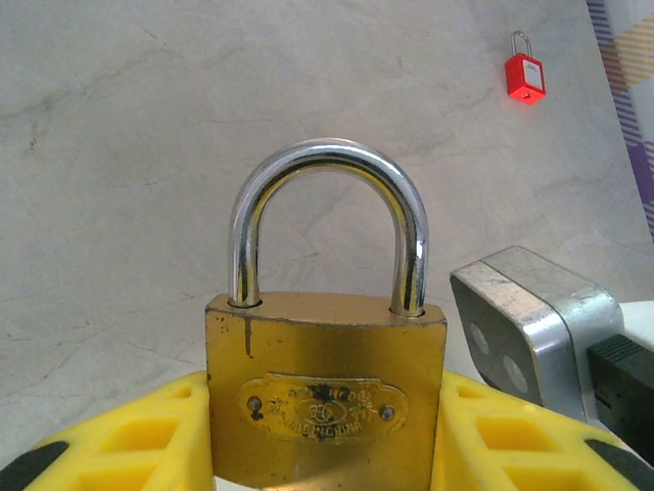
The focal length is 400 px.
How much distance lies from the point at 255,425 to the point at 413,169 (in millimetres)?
327

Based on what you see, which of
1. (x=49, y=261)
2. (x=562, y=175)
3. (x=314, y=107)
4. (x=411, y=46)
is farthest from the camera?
(x=562, y=175)

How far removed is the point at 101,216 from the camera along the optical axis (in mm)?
249

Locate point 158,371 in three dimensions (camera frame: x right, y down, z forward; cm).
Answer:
(-9.9, 7.6, 24.4)

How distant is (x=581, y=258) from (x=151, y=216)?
0.441 metres

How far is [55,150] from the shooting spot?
0.247 metres

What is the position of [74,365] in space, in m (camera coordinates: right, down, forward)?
(-0.141, 0.068, 0.226)

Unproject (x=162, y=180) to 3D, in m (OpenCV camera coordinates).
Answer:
(-0.107, -0.045, 0.270)

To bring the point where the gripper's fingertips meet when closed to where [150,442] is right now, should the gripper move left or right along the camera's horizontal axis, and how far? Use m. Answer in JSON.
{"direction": "left", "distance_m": 0.030}

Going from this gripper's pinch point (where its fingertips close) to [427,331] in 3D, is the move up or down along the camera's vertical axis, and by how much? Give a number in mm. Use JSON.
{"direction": "up", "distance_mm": 19}

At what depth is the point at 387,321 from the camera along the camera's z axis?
7.4 centimetres

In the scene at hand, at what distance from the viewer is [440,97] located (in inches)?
15.88

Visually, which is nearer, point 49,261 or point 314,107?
point 49,261

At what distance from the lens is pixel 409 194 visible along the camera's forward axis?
7.6 cm

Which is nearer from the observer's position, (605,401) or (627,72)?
(605,401)

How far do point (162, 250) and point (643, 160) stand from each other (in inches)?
26.40

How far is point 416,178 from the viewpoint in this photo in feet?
1.198

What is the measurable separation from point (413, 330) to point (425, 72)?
39.1 centimetres

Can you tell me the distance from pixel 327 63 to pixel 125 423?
1.132ft

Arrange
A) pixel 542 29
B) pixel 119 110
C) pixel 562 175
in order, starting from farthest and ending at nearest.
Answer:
pixel 542 29 > pixel 562 175 > pixel 119 110

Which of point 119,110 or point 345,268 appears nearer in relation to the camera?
point 119,110

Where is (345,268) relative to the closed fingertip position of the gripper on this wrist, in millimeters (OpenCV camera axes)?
(18, -18, 221)

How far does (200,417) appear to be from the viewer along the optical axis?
6.9 centimetres

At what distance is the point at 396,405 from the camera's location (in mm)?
74

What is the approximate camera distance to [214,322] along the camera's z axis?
7.7 cm

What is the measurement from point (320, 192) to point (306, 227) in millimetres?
33

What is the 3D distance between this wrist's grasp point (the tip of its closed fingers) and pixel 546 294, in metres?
0.058
